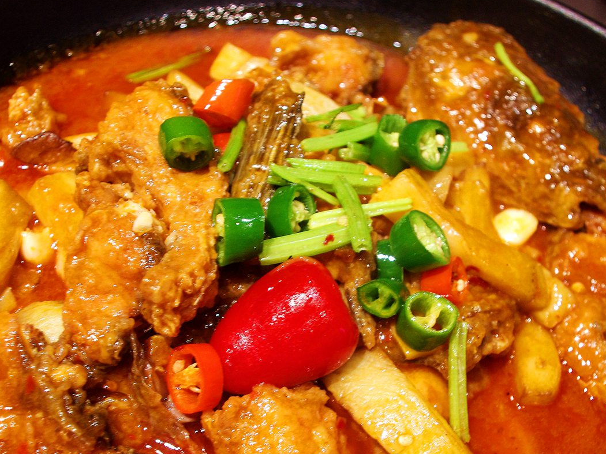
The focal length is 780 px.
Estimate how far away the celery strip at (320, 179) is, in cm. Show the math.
Edges: (272, 171), (381, 182)
Real size ≈ 4.0 cm
Size in the image = √((381 − 272)² + (182 − 171)²) = 110 px
Distance = focal length × real size / size in the image = 780 × 4.0 / 110 = 28.4 cm
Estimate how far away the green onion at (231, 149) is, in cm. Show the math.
Edges: (244, 119), (222, 172)
Real size ≈ 2.2 cm
Size in the image = √((244 − 222)² + (172 − 119)²) = 57 px
Distance = focal length × real size / size in the image = 780 × 2.2 / 57 = 30.1 cm
